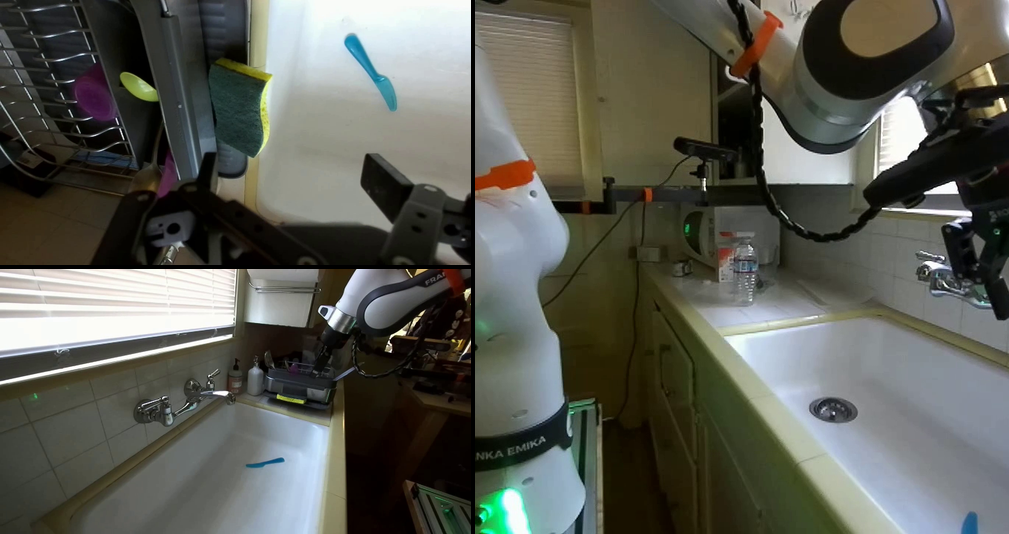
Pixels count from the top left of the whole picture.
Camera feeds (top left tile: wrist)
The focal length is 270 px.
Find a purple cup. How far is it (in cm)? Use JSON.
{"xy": [93, 93], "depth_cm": 28.6}
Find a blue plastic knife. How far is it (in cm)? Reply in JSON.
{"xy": [373, 74], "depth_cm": 49.1}
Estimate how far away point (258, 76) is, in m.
0.290
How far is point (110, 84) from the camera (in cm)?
24.9
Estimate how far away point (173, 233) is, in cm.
11.5
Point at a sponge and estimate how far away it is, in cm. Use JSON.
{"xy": [239, 107], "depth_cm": 31.9}
